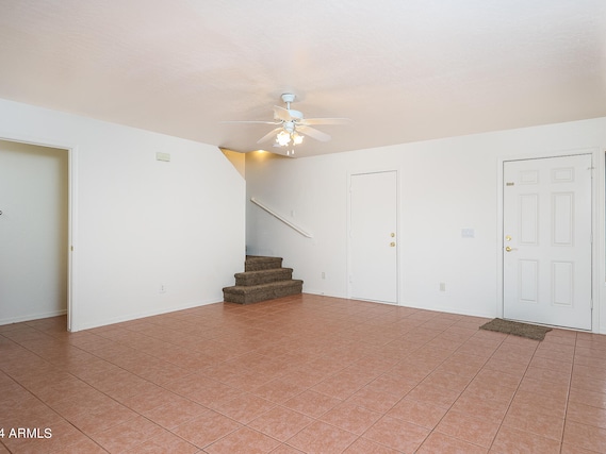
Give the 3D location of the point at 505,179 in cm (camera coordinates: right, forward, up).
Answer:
(272, 487, 64)

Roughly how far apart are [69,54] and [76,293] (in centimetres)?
283

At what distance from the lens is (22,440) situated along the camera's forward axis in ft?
7.21

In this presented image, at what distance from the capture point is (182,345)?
3930 millimetres

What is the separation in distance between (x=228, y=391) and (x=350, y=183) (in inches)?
170

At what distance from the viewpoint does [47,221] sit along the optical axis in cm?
533

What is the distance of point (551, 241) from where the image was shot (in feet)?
15.0

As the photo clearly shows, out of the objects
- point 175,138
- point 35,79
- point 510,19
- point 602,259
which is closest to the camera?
point 510,19

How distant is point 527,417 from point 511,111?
124 inches

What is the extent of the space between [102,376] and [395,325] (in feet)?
10.5

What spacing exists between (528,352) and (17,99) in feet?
19.1

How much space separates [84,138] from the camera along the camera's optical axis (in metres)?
4.56

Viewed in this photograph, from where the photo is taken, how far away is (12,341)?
13.4 ft

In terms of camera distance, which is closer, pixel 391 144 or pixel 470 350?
pixel 470 350

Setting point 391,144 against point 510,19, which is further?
point 391,144

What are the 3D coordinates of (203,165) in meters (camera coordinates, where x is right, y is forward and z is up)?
(-1.58, 5.97, 0.99)

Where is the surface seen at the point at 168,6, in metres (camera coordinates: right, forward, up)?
(-0.78, 2.19, 1.29)

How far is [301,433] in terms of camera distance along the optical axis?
2238 mm

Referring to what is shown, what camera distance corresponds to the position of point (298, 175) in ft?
23.2

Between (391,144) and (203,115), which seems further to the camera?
(391,144)

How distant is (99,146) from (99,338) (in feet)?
7.63

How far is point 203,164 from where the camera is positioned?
5.97m

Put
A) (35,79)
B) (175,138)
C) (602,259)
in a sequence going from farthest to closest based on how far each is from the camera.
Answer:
(175,138), (602,259), (35,79)
